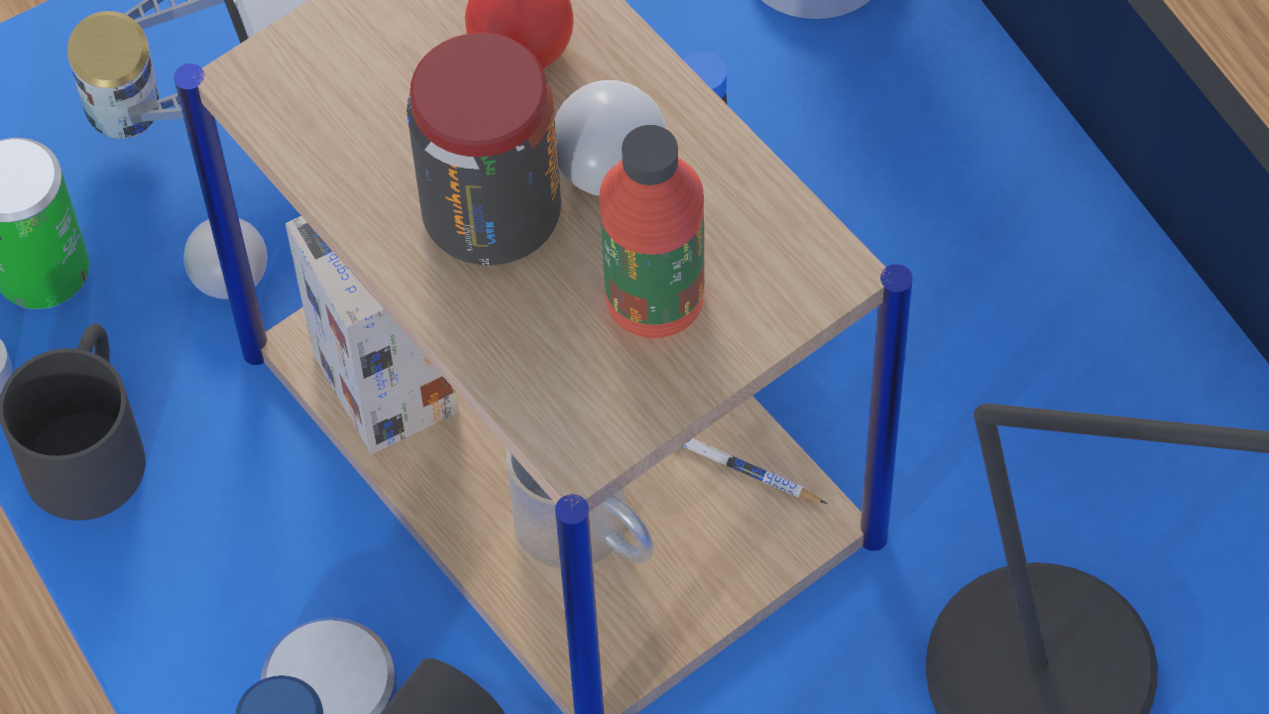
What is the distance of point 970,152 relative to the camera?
7.712ft

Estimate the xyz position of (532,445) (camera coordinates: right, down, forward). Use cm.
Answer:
(-5.7, 4.9, 186.6)

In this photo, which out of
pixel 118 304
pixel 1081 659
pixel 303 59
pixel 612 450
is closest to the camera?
pixel 612 450

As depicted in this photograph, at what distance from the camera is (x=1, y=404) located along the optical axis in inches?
85.41

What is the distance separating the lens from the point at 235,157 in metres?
2.36

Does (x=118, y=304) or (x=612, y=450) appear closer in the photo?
(x=612, y=450)

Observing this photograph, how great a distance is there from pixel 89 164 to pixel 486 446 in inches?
14.67

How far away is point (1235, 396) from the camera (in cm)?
225.0

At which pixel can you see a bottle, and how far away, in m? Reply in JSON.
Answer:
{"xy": [652, 236], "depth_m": 1.805}

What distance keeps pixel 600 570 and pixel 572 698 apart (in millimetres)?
92

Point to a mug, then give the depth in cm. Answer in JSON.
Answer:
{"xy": [73, 430], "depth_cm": 225.2}

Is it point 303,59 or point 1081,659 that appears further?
point 1081,659

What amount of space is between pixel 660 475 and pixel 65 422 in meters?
0.40

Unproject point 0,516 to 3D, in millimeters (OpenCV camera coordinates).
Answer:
(-605, 152, 3199)

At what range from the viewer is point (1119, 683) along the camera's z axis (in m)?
2.13

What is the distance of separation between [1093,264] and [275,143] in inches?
24.65

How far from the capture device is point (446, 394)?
220.7cm

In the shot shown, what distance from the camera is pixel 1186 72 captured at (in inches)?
85.18

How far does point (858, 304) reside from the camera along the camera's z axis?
75.03 inches
